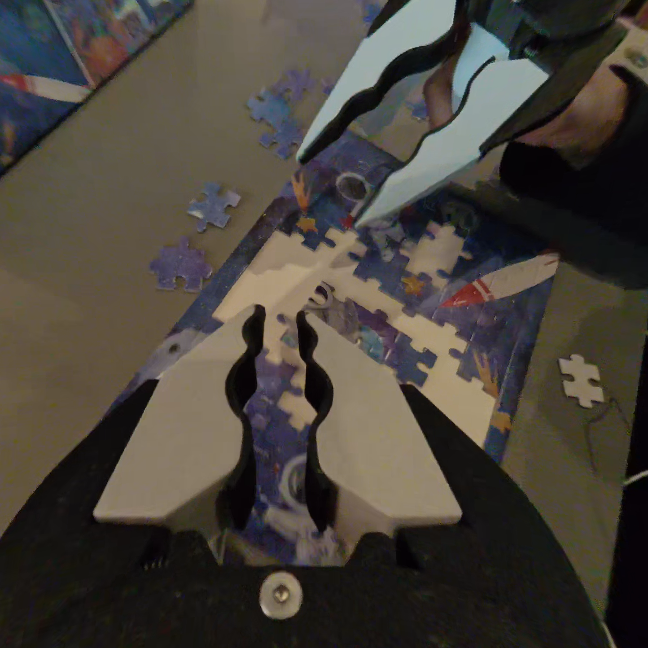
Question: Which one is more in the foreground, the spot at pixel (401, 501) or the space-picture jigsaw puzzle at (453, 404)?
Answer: the spot at pixel (401, 501)

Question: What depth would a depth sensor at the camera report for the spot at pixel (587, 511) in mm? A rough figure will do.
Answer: 234 mm

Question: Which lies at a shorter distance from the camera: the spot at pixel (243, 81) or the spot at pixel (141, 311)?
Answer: the spot at pixel (141, 311)

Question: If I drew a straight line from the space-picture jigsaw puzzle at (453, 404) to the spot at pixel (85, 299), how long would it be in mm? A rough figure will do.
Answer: 235 mm

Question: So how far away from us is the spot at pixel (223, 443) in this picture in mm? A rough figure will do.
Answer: 74 mm

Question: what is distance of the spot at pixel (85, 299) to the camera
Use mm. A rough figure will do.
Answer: 200 mm

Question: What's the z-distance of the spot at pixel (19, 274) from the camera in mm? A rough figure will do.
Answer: 194 mm

